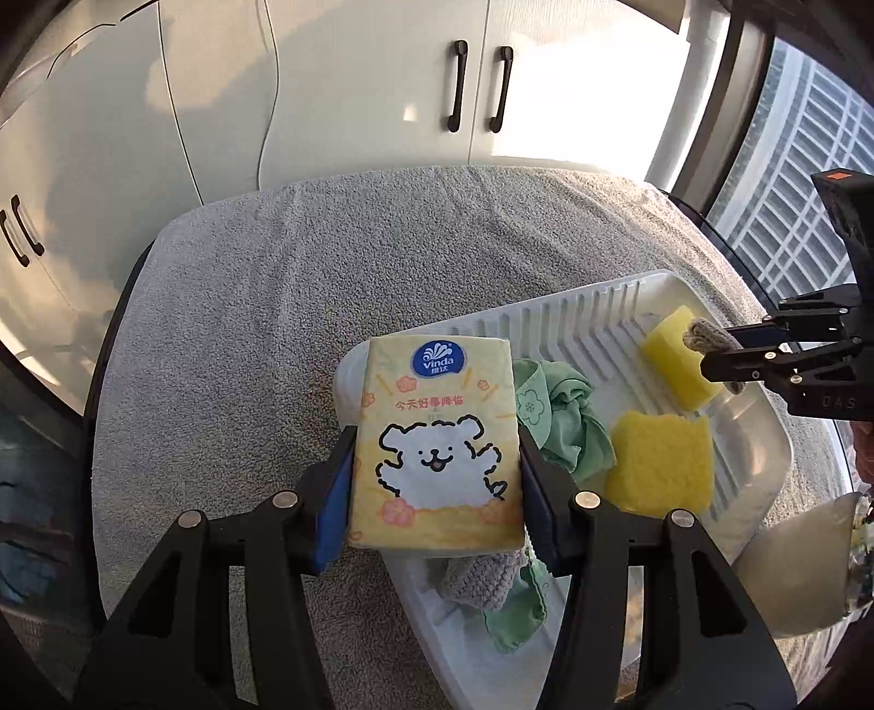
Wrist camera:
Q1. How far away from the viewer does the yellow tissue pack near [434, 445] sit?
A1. approx. 9.9 centimetres

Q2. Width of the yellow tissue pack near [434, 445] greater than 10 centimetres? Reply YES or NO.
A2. NO

